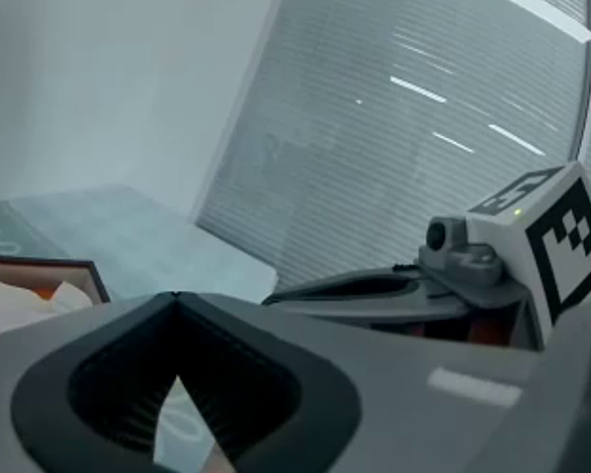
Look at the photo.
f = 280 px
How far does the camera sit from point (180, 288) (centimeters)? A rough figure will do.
roughly 57 cm

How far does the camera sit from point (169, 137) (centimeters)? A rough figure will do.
roughly 81 cm

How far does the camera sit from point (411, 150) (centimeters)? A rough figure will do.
roughly 85 cm

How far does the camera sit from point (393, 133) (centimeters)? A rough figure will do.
roughly 84 cm

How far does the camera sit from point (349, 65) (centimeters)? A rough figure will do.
roughly 78 cm

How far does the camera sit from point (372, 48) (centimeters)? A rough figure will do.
roughly 77 cm

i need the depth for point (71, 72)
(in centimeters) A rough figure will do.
roughly 41 cm

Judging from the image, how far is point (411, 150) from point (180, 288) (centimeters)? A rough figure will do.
roughly 73 cm

